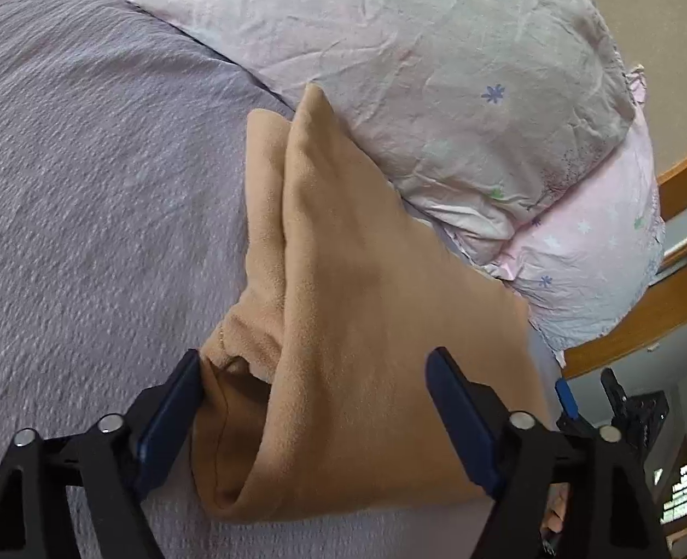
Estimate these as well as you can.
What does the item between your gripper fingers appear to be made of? It looks like soft, fleecy fabric.
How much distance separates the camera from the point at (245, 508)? In camera coordinates, the point at (245, 508) has a depth of 0.086m.
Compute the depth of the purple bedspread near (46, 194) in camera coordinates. The depth of the purple bedspread near (46, 194) is 0.088m.
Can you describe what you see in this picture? A folded tan cloth lies on a greyish-purple bed cover between my two gripper fingers, with pale patterned pillows beside it and part of the room visible at the right.
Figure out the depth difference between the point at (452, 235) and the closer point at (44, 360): The difference in camera distance, the point at (452, 235) minus the point at (44, 360), is 0.314m.
